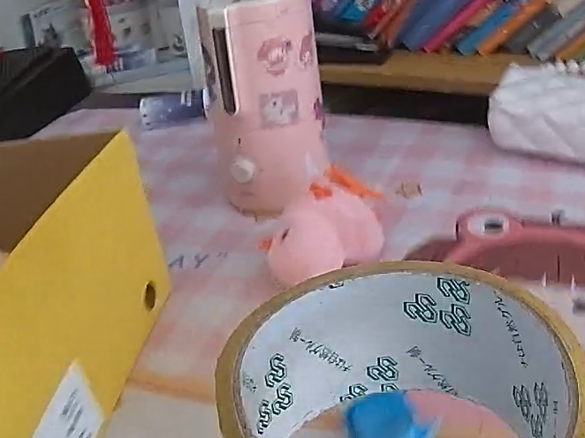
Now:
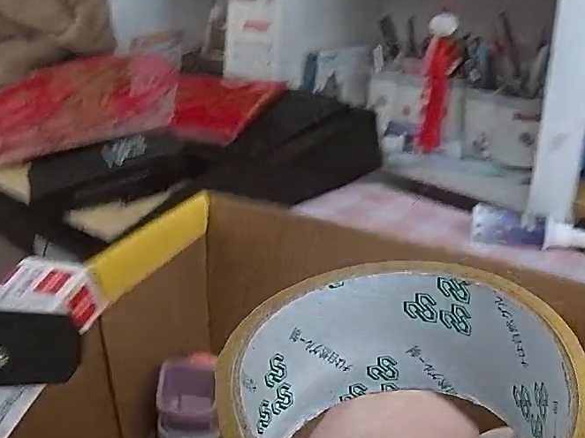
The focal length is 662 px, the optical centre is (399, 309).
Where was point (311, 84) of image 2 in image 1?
[32, 41]
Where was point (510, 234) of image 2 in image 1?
[173, 114]
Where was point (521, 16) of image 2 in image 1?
out of view
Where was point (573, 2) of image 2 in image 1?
out of view
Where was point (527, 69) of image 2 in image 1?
out of view
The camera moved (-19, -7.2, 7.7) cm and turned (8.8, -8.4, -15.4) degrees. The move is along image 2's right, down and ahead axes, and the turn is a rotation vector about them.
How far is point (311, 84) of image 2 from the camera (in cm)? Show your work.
Same point in image 1: (32, 41)
Lens distortion: too large to triangulate
Depth by eye ≈ 85.3 cm
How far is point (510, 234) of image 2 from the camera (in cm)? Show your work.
Same point in image 1: (173, 114)
Lens distortion: too large to triangulate
Depth by eye ≈ 59.9 cm
